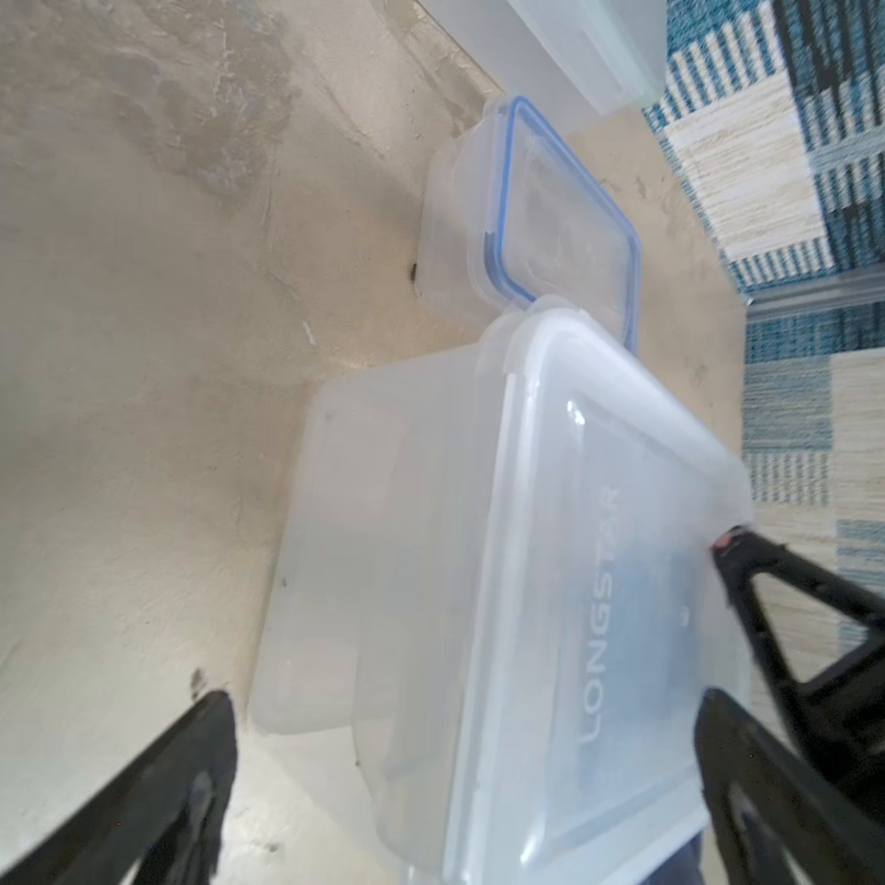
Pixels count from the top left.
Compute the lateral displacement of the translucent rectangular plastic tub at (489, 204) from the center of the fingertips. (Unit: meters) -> right by 0.008 meters
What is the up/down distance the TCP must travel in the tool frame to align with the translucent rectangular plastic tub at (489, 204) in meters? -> up by 0.074 meters
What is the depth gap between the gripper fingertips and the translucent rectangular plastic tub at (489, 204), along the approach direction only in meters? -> 0.151 meters
